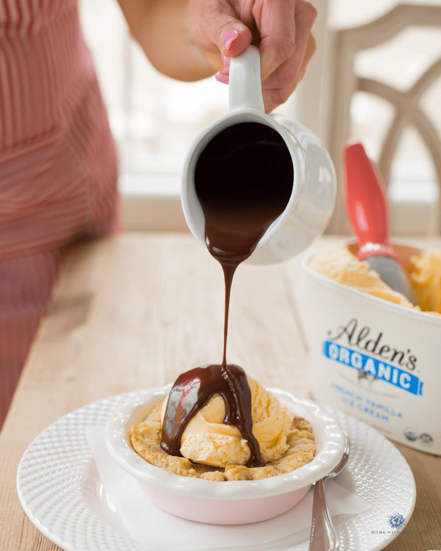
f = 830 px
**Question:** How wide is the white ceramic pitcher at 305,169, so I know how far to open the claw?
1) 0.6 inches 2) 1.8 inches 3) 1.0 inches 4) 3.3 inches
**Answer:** 4) 3.3 inches

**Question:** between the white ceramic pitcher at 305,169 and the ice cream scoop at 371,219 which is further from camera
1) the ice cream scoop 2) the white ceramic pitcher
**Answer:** 1) the ice cream scoop

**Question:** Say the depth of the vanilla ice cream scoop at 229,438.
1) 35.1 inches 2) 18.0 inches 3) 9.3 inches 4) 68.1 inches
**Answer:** 2) 18.0 inches

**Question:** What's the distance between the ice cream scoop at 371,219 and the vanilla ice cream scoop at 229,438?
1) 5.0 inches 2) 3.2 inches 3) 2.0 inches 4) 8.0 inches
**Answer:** 4) 8.0 inches

